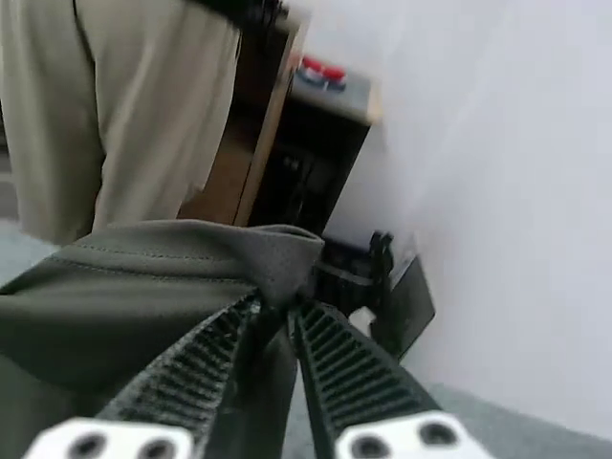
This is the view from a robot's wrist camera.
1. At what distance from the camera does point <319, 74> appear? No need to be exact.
113 cm.
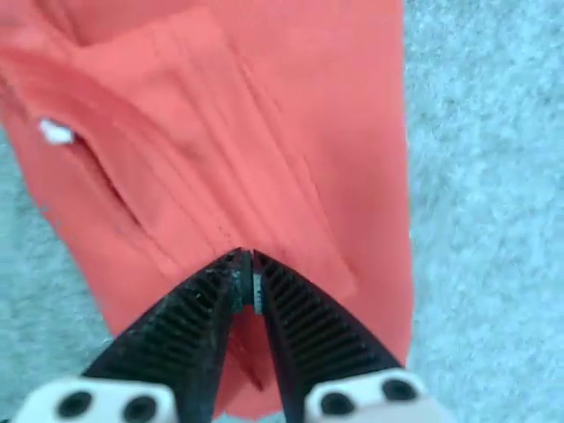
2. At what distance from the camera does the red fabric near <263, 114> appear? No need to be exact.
13 cm.
